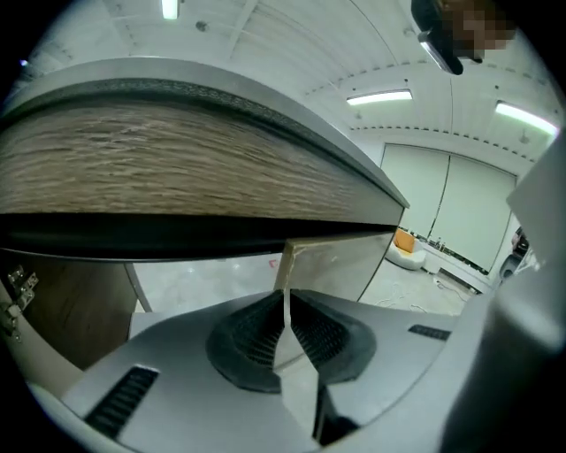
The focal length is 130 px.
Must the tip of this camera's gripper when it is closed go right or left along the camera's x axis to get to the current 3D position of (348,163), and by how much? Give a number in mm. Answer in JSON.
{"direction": "right", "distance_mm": 45}

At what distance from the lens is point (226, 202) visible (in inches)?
2.98

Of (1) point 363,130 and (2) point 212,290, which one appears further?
(1) point 363,130

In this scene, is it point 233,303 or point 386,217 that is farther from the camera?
point 386,217

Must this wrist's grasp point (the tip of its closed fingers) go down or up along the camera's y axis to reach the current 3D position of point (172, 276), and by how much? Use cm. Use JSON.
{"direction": "down", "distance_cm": 31.3}

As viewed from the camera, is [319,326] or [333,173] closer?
[319,326]

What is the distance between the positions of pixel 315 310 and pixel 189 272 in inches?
41.34

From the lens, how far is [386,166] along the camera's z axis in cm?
297.4

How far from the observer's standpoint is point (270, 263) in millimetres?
1178

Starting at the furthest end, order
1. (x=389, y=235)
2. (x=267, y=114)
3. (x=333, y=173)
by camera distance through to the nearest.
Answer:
1. (x=389, y=235)
2. (x=333, y=173)
3. (x=267, y=114)

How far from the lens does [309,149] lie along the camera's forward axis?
9.2cm

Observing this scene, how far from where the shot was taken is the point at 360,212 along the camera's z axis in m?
0.15

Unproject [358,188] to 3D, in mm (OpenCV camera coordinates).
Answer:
(76, -35, 124)

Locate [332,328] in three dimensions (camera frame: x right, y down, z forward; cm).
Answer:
(2.7, 6.0, 6.1)

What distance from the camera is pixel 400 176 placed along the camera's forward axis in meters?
2.72

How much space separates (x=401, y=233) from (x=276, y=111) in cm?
289.8

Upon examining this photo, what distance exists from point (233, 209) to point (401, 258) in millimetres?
2524

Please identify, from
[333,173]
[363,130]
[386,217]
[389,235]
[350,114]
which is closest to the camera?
[333,173]

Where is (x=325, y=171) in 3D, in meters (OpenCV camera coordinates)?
(0.029, -0.036, 0.089)

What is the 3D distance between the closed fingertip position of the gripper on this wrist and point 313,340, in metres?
0.05

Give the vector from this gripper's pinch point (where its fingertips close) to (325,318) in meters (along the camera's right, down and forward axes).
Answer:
(0.016, 0.003, -0.044)

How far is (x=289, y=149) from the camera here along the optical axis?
69 mm

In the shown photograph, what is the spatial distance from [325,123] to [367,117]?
166.81 inches

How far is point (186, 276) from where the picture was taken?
753 millimetres

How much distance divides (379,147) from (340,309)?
14.866 feet

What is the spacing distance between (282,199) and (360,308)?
0.09 meters

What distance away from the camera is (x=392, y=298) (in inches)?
37.76
